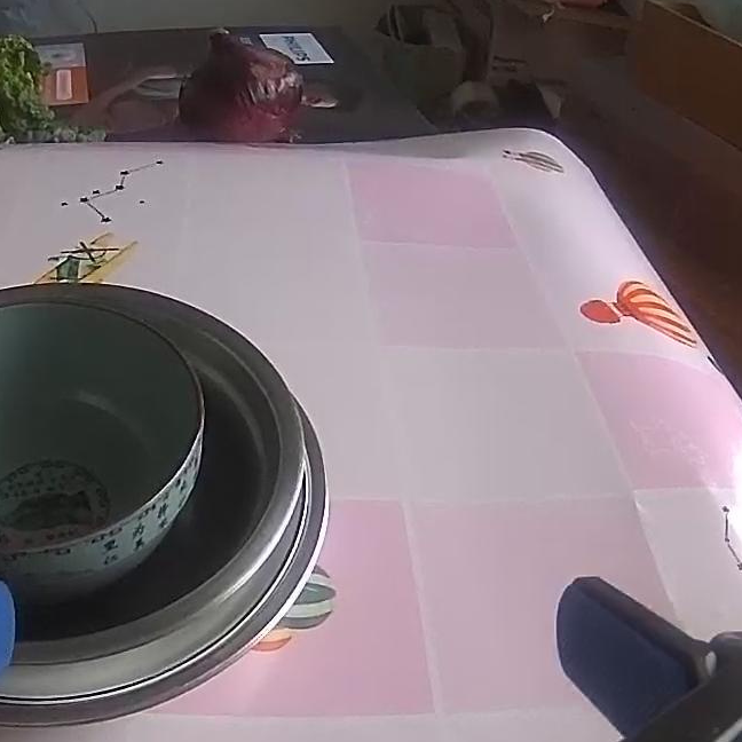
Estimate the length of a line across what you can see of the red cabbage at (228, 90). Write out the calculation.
True size ≈ 9.4 cm
Endpoints: (187, 77), (298, 114)
Size in the image = sqrt((298 - 187)^2 + (114 - 77)^2) = 117 px
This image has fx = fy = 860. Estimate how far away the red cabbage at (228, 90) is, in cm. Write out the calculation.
Depth = focal length * true size / size in the image = 860 * 9.4 / 117 = 69.1 cm
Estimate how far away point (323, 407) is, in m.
0.381
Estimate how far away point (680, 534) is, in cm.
33.1
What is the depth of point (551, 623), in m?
0.298
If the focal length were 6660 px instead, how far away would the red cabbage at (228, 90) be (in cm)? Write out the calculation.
Depth = focal length * true size / size in the image = 6660 * 9.4 / 117 = 535.1 cm
